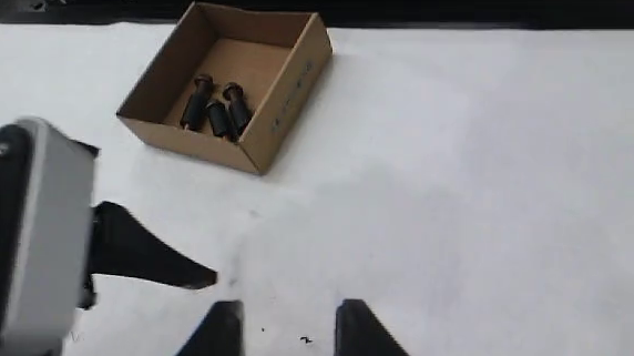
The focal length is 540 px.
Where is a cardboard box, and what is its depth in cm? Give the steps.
Position in the image: (290, 91)
Endpoints: (184, 154), (266, 12)
Apparent span = sqrt((266 - 184)^2 + (154 - 12)^2) = 164 px
Actual span: about 15.9 cm
Depth = focal length * actual span / apparent span = 540 * 15.9 / 164 = 52.4 cm
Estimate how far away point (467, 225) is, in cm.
39.5
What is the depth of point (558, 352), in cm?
33.4
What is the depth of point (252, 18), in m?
0.539
